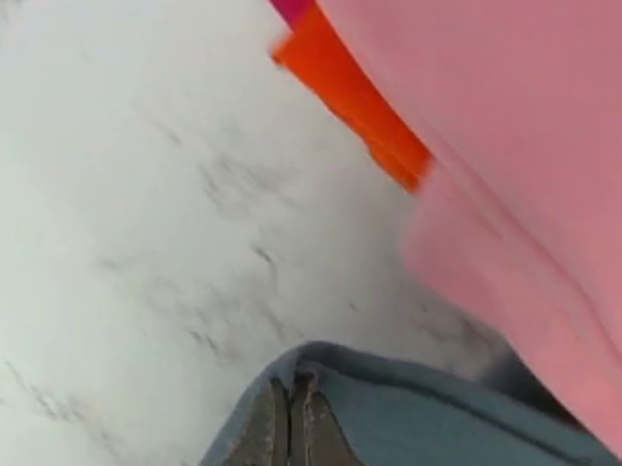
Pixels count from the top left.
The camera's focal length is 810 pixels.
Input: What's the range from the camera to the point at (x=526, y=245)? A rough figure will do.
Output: 16 centimeters from the camera.
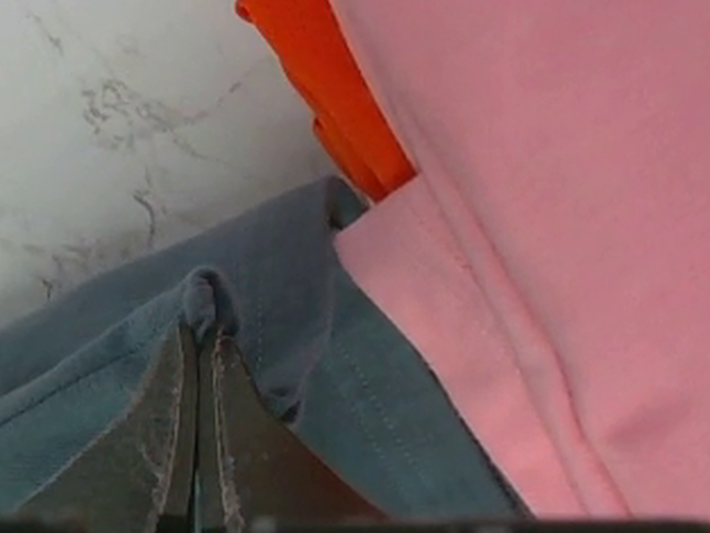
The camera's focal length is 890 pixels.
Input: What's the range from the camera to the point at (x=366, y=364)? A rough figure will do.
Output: 22 centimeters from the camera.
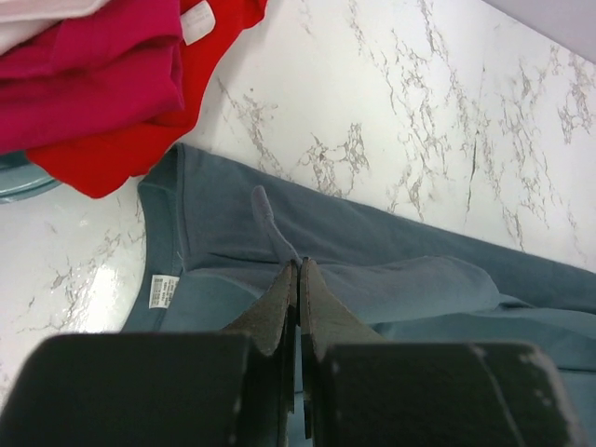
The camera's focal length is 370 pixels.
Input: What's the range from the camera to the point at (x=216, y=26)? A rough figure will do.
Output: 24 centimeters from the camera.
